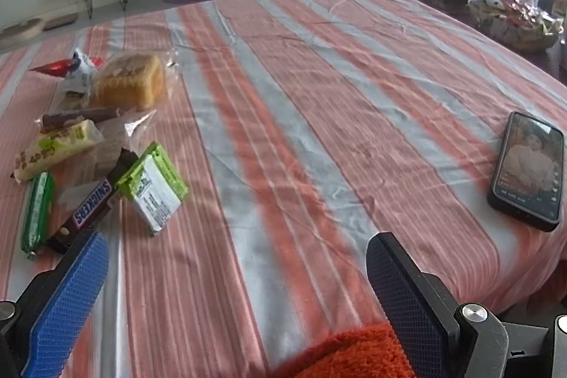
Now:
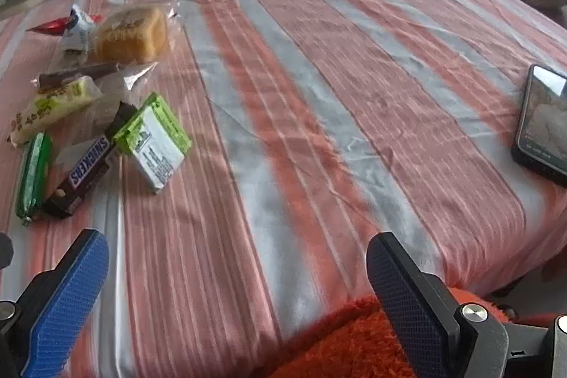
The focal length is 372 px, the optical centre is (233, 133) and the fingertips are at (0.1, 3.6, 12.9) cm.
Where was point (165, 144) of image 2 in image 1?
[164, 190]
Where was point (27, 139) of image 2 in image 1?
[31, 177]
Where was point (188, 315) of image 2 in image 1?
[184, 346]
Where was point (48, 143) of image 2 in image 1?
[52, 183]
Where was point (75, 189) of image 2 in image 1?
[79, 228]
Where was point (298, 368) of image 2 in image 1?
out of view
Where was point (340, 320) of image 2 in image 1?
[322, 351]
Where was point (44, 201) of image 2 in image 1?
[49, 238]
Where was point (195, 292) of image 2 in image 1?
[190, 326]
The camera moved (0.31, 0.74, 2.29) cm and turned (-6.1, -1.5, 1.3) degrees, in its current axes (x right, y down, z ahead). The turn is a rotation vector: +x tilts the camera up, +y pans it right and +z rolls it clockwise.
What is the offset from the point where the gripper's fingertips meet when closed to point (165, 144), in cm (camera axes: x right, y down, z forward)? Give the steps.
In image 1: (164, 190)
Lens distortion: too large to triangulate
Depth by eye ≈ 26.5 cm
Right of the camera = (x - centre x) * depth / focal length = (165 - 233) * 26.5 / 372 = -4.8 cm
Down from the camera = (y - centre y) * depth / focal length = (144 - 133) * 26.5 / 372 = 0.8 cm
Offset = (right, down, depth) - fingertips = (-4.8, 0.8, 26.5) - (0.1, 3.6, 12.9) = (-4.9, -2.8, 13.6) cm
Between the fingers? no
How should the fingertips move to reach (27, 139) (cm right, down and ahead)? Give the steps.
In image 1: (31, 177)
Lens distortion: large, but it has little effect on this depth
With the camera's turn undone = (31, 177) rotated by (6.1, 1.5, -1.3) degrees = (45, 141)
Parallax in x = 45 - 27 = 18 px
Pixels from centre = 45 - 233 = -188 px
Depth = (focal length * move right - pixels from centre * move ahead) / parallax = (372 * 0.31 - (-188) * 2.29) / 18 = (115.32 - (-430.52)) / 18 = 545.84 / 18 = 30.3 cm
Right of the camera ≈ -18.8 cm
Down from the camera ≈ 0.6 cm
Offset = (right, down, depth) - fingertips = (-18.8, 0.6, 30.3) - (0.1, 3.6, 12.9) = (-18.9, -3.0, 17.4) cm
Between the fingers? no
